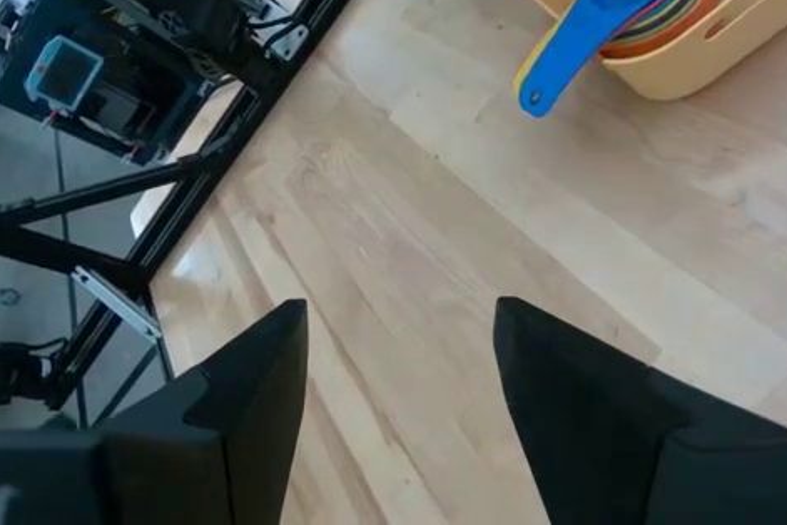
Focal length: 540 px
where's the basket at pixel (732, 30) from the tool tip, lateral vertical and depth In gripper coordinates, the offset from the fingertips to the basket at pixel (732, 30) is 219 mm to the right, 54 mm up and 242 mm forward.
